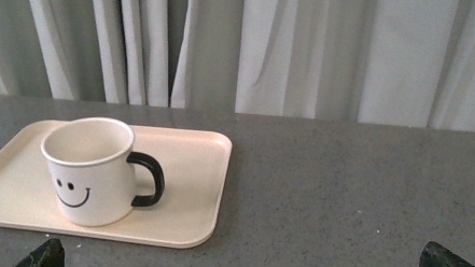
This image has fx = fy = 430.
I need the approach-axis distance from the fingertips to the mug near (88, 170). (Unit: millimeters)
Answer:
Approximately 272 millimeters.
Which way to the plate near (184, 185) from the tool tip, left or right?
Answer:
Left!
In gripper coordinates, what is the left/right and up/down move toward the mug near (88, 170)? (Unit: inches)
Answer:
In the gripper frame, pointing the fingers straight at the mug near (88, 170) calls for a shift of 4.8 inches to the left and 5.8 inches down.
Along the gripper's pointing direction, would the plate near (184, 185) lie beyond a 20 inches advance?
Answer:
no
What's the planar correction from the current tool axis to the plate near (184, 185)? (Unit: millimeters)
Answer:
Move the gripper 37 millimeters to the left and 223 millimeters down.
